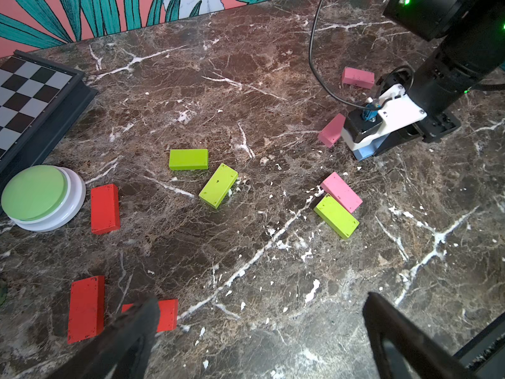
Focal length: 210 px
> If a text caption were centered exactly between the paired lime green block at (329, 209) and the round green-topped button at (35, 191), on which side of the caption would the round green-topped button at (35, 191) be: left or right?
a) right b) left
b
> If the gripper slid straight sideways into the round green-topped button at (35, 191), which side of the round green-topped button at (35, 191), as the camera sees it, would take the hit, right or left?
a) left b) right
b
> If the left and right halves of the photo were swapped, would the paired lime green block at (329, 209) end up in the right half?
a) yes b) no
b
> After a left-right flip of the image, is the red block at (85, 321) to the right or left of the paired pink block at (333, 184)?
a) left b) right
b
> With pixel x growing to the right, is the x of the red block at (85, 321) minus the x of the paired pink block at (333, 184) negative or positive?
a) positive b) negative
b
